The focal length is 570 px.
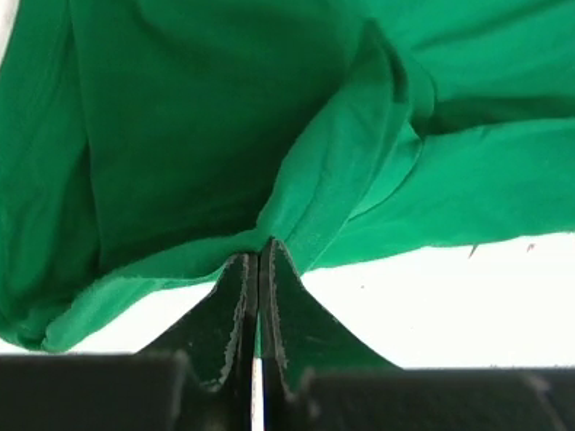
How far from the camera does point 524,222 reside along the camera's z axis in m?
0.388

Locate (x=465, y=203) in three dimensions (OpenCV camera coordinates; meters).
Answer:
(0.110, -0.008, 0.360)

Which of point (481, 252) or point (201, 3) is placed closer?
point (201, 3)

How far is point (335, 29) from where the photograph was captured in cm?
26.8

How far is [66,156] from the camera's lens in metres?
0.245

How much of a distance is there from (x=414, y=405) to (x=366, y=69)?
26.3cm

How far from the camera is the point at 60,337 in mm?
264

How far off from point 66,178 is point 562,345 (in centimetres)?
39.9

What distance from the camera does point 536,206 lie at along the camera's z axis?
388mm

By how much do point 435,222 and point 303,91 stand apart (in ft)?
0.430

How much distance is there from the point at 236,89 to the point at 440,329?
228 mm

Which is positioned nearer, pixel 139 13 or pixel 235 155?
pixel 139 13

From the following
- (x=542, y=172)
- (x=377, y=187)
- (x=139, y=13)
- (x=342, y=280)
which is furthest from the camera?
(x=542, y=172)

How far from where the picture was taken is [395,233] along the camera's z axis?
34.3 centimetres

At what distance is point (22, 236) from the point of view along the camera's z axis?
24.9cm

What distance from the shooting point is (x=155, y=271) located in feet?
0.872

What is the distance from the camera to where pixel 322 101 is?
281 millimetres

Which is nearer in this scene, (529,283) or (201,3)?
(201,3)

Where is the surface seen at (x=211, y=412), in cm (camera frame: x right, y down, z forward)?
(-0.6, 1.5, 4.6)

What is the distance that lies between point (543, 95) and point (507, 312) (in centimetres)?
15.7

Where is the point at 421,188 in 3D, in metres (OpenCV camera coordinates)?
(0.077, -0.016, 0.334)

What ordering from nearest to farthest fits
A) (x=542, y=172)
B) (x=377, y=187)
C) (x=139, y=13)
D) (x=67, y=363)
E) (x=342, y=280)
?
(x=67, y=363), (x=139, y=13), (x=377, y=187), (x=342, y=280), (x=542, y=172)

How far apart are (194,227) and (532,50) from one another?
0.219 metres
